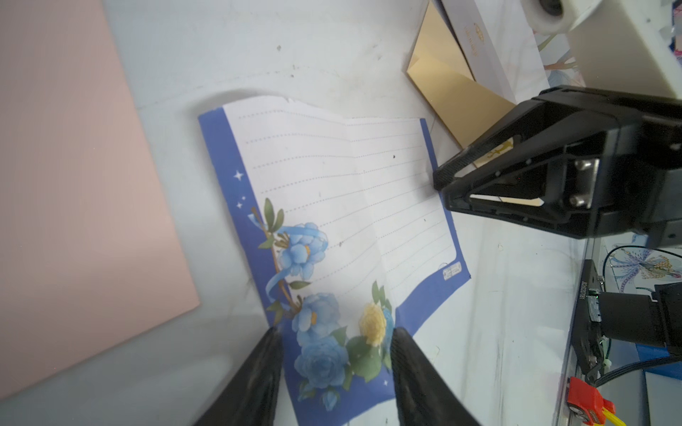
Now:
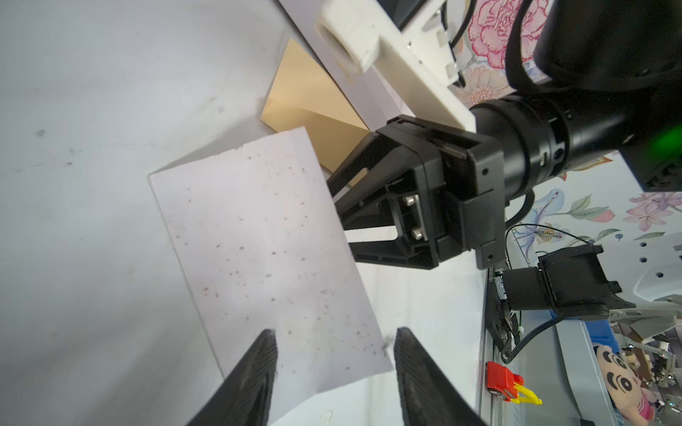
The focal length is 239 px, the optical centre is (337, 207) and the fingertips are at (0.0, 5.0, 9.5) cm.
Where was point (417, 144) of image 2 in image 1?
[610, 109]
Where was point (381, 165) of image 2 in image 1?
[558, 127]
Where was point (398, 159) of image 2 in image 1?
[586, 121]
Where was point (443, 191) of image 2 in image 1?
[632, 159]
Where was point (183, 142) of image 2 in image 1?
[355, 79]
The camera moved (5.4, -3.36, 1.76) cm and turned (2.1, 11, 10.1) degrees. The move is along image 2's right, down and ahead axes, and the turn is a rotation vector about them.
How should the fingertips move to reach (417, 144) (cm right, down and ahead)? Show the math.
Same point in image 1: (610, 109)
Lens distortion: small
With the camera's turn undone = (610, 109) rotated by (-2.1, -11, -10.1) degrees = (504, 99)
Disparity in x = 504 - 417 = 87 px
Pixels from centre = 504 - 337 = 167 px
Depth = (focal length * move right - pixels from centre * move ahead) / disparity = (239 * 5.4 - 167 * 1.76) / 87 = (1290.6 - 293.92) / 87 = 996.68 / 87 = 11.5 cm
Right of the camera ≈ 3.8 cm
Down from the camera ≈ -2.8 cm
Offset = (right, down, depth) - fingertips = (3.8, -2.8, 11.5) - (0.0, 5.0, 9.5) = (3.8, -7.8, 2.0) cm
Would the fingertips close on that exact spot? no
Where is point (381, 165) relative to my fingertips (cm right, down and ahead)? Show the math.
Same point in image 1: (558, 127)
Lens distortion: small
With the camera's turn undone = (558, 127) rotated by (-2.1, -11, -10.1) degrees = (470, 118)
Disparity in x = 470 - 381 = 89 px
Pixels from centre = 470 - 337 = 133 px
Depth = (focal length * move right - pixels from centre * move ahead) / disparity = (239 * 5.4 - 133 * 1.76) / 89 = (1290.6 - 234.08) / 89 = 1056.52 / 89 = 11.9 cm
Right of the camera = (x - centre x) * depth / focal length = (381 - 337) * 11.9 / 239 = 2.2 cm
Down from the camera = (y - centre y) * depth / focal length = (165 - 207) * 11.9 / 239 = -2.1 cm
Offset = (right, down, depth) - fingertips = (2.2, -2.1, 11.9) - (0.0, 5.0, 9.5) = (2.2, -7.1, 2.4) cm
Would the fingertips close on that exact spot? no
